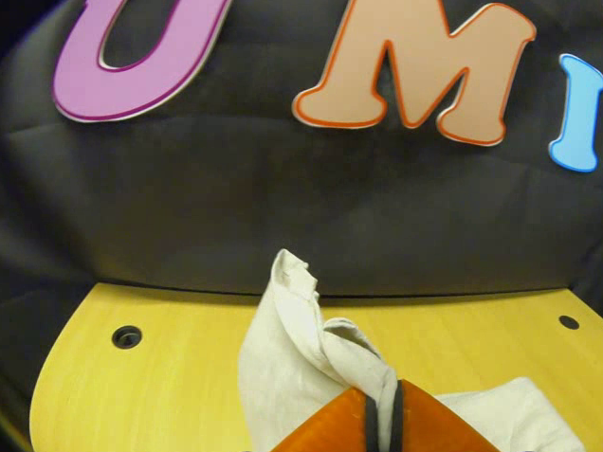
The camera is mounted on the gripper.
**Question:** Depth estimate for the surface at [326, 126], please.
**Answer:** About 35.3 cm.

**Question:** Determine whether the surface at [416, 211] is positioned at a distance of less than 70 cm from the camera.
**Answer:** Yep.

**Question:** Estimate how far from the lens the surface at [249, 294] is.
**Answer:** About 52.0 cm.

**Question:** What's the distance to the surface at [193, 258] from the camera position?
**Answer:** About 43.8 cm.

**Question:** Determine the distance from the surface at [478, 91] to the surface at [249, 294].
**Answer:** About 51.8 cm.

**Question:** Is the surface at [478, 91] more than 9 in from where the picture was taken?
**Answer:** Yep.

